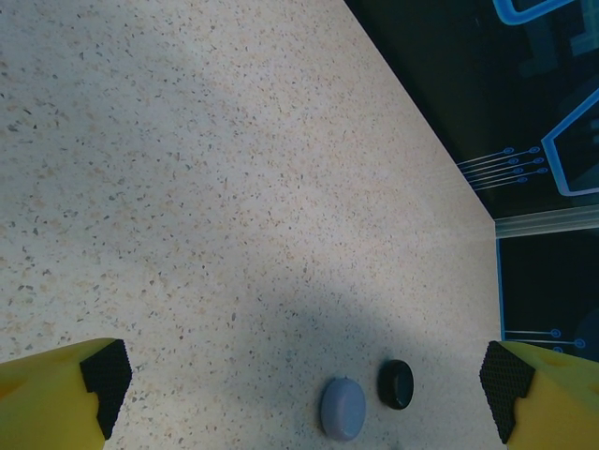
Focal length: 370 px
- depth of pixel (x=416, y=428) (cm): 42.5
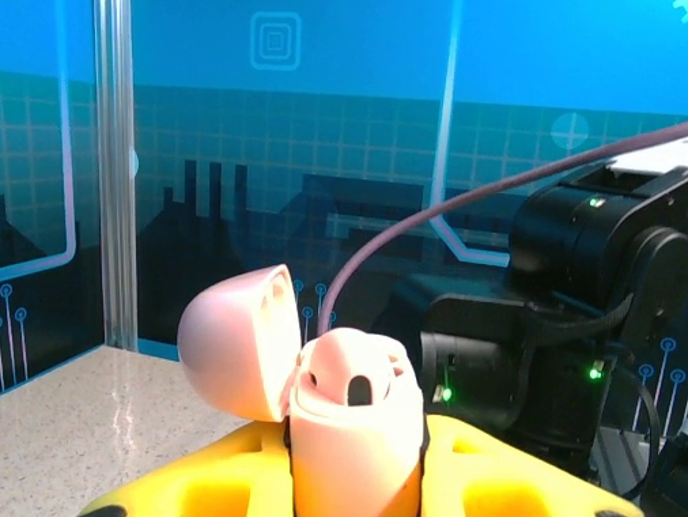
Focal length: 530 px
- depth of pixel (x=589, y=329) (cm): 23.5
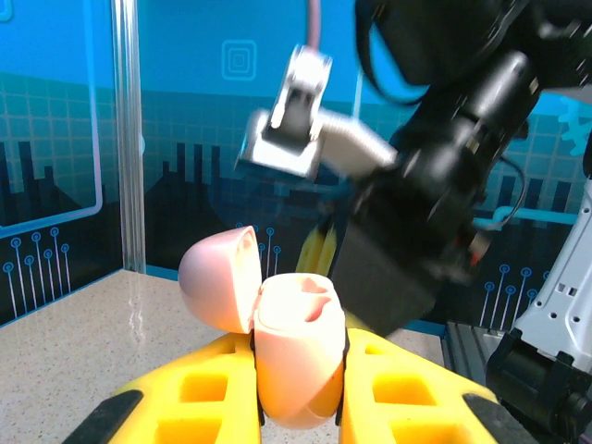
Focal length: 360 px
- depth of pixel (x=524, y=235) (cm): 64.1
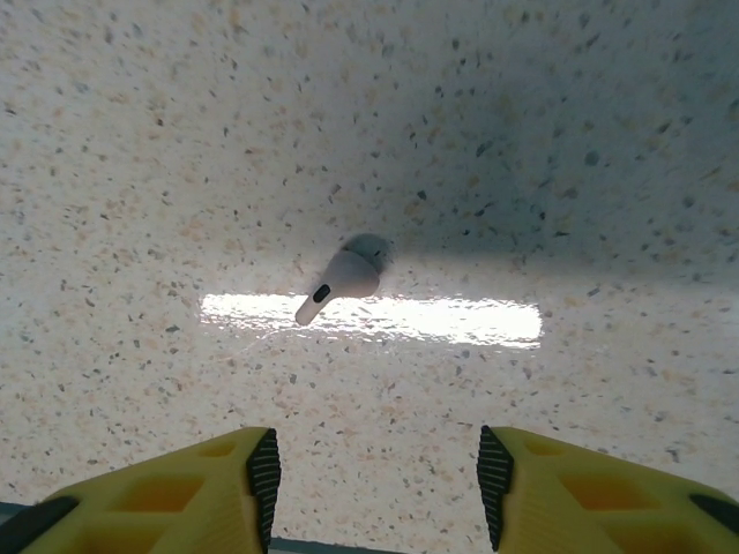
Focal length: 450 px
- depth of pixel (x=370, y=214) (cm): 13.7
